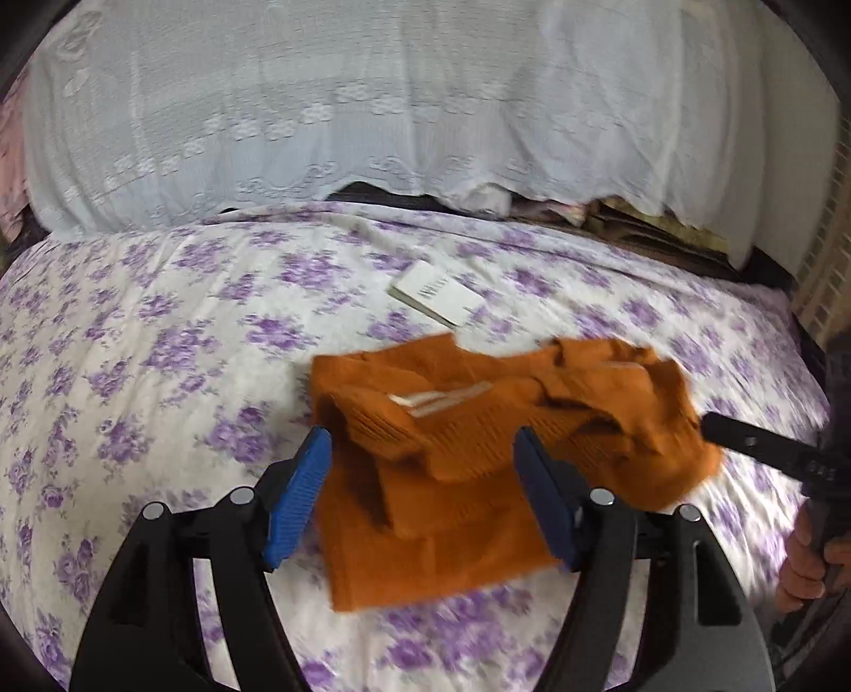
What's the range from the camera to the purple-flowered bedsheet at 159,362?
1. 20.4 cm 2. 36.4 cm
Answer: 1. 20.4 cm
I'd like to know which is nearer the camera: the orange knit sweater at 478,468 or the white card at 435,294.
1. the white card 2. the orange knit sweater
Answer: 2. the orange knit sweater
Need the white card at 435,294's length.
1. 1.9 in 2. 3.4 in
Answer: 2. 3.4 in
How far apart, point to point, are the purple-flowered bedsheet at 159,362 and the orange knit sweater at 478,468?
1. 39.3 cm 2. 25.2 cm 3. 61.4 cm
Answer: 2. 25.2 cm
